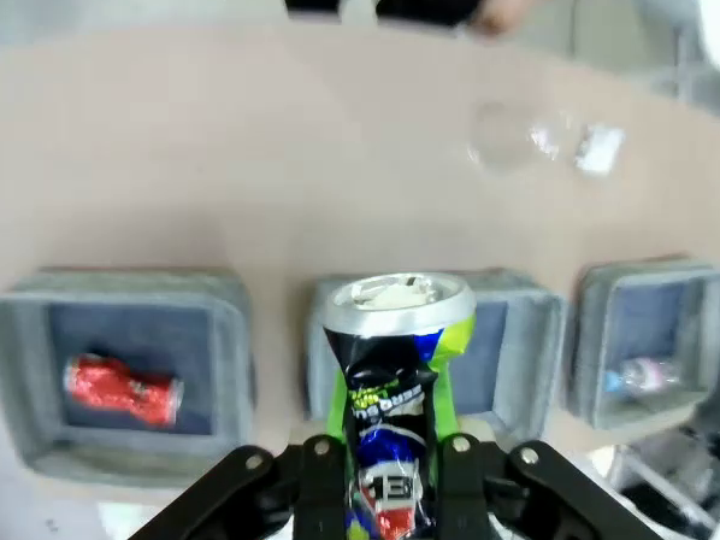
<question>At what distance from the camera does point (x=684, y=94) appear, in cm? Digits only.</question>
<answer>156.6</answer>
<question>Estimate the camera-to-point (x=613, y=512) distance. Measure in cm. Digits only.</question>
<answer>7.8</answer>
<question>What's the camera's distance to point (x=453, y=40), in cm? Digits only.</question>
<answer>45.0</answer>
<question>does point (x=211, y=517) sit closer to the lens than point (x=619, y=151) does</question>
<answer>Yes</answer>
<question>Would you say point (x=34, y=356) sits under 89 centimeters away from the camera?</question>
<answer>Yes</answer>
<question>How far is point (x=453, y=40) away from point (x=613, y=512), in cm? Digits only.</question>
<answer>49.4</answer>
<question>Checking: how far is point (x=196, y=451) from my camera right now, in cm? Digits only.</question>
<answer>46.9</answer>
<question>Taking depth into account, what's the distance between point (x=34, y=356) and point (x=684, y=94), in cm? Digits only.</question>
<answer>245.3</answer>
